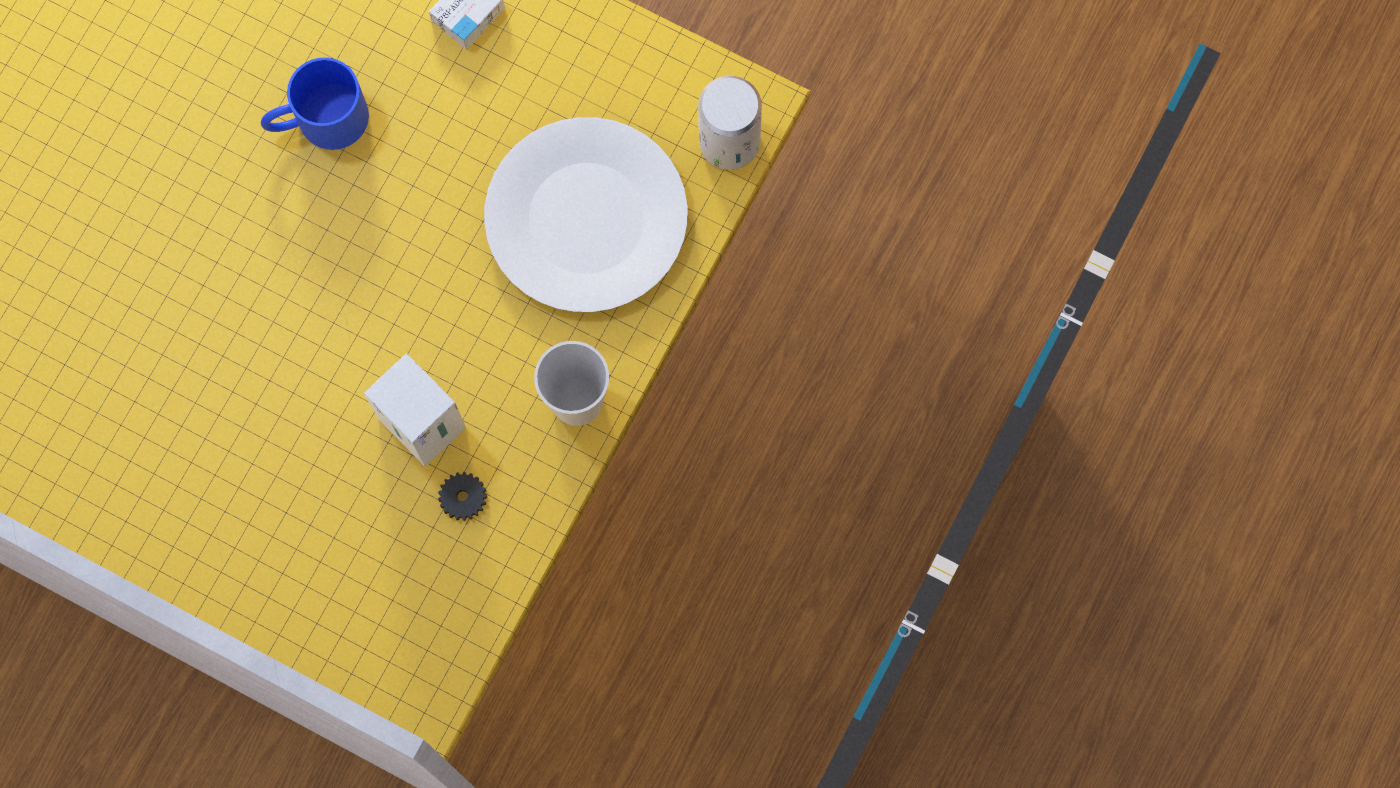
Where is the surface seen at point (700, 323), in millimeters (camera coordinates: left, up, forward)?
(-1, 95, 3595)

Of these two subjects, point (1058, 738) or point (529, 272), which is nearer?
point (529, 272)

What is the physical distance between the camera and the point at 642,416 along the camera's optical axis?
3.566m

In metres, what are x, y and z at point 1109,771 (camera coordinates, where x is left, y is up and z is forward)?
(-0.531, -0.490, 3.454)

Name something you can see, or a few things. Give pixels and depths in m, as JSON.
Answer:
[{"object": "cup", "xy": [572, 381], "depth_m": 2.813}, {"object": "mug", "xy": [323, 105], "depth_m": 2.885}]

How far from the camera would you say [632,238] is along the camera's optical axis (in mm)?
2848

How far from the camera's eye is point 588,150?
2.866 metres

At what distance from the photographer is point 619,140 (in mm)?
2863

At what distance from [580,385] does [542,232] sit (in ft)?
0.570

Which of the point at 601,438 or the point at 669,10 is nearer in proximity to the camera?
the point at 601,438

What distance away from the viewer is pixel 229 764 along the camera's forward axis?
346.4cm

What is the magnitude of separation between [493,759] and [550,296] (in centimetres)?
87.2

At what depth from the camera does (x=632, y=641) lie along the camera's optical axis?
349.7cm

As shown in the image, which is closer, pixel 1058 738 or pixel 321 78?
pixel 321 78

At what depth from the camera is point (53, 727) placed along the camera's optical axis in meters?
3.477

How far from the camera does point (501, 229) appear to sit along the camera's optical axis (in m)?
2.840

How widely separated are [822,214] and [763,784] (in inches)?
30.56

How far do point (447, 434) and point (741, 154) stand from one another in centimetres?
42.9
